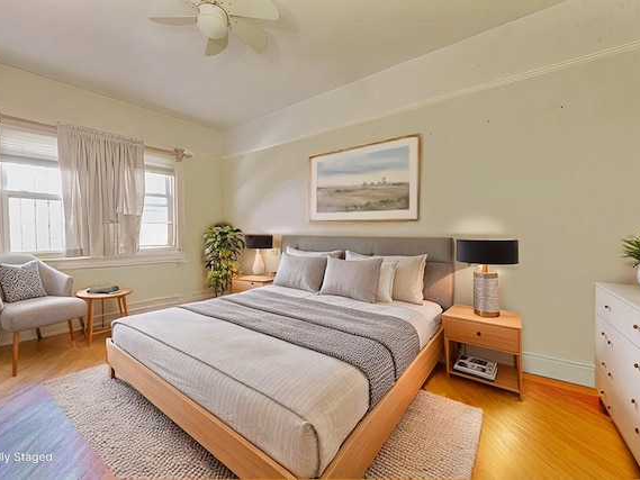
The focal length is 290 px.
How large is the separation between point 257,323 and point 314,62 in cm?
255

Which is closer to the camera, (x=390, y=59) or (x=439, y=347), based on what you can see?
(x=439, y=347)

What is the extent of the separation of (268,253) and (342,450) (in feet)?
10.8

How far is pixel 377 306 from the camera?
8.11ft

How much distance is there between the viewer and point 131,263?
3.77 m

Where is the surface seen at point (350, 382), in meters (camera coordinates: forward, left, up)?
(1.36, -0.14, -0.66)

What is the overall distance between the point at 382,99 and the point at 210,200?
3065 mm

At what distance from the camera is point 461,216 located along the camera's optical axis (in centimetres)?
275

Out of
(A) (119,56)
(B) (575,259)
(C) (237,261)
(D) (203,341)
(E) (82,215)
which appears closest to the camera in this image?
(D) (203,341)

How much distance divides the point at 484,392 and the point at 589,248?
4.35 feet

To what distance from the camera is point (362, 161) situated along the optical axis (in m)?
3.31

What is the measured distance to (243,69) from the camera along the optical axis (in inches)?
118

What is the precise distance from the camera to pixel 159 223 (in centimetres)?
418

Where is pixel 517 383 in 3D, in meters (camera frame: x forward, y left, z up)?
(2.19, -1.44, -1.05)

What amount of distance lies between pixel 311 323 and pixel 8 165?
3.56m

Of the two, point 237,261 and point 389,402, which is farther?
point 237,261

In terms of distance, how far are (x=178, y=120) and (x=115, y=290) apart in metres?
2.55

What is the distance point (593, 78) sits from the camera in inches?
87.1

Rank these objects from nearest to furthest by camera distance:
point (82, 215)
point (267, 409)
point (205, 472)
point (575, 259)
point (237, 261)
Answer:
point (267, 409) < point (205, 472) < point (575, 259) < point (82, 215) < point (237, 261)

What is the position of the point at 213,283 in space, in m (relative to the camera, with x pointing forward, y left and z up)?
(4.28, 1.60, -0.65)

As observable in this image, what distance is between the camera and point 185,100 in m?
3.67

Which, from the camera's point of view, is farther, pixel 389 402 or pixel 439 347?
pixel 439 347

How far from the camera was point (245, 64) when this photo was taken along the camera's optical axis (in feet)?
9.62
